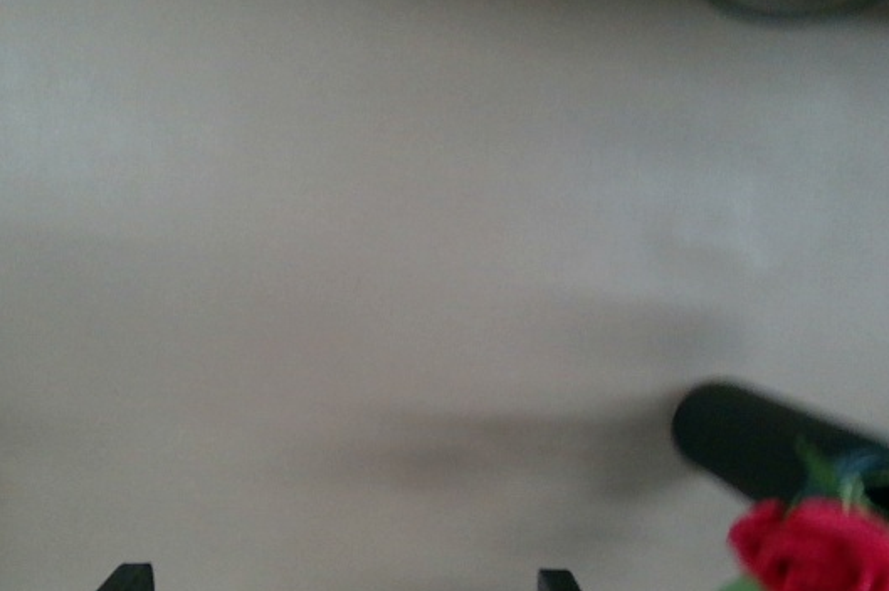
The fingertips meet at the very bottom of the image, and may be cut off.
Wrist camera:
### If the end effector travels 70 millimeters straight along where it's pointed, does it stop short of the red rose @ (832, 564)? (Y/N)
Y

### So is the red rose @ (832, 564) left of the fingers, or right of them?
Right, judging by the image.

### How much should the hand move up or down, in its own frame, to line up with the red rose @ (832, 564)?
Move 62 millimeters down.

